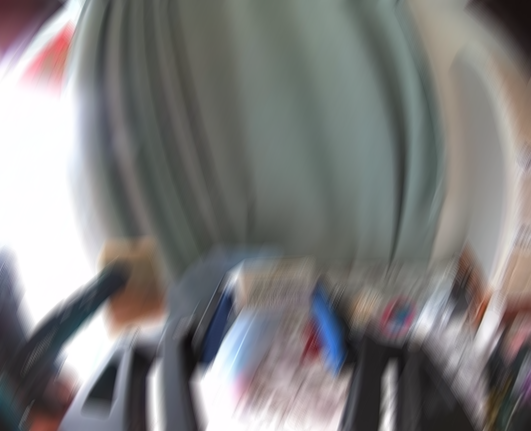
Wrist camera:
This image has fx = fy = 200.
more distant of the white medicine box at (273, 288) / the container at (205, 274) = The container
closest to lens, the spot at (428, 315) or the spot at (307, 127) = The spot at (428, 315)
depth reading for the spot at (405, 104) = 269 millimetres
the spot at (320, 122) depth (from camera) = 361 millimetres
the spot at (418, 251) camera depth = 434 millimetres
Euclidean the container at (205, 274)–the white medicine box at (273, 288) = 406 millimetres
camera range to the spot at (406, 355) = 55 millimetres
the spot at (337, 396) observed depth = 249 millimetres
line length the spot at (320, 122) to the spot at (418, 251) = 409 millimetres
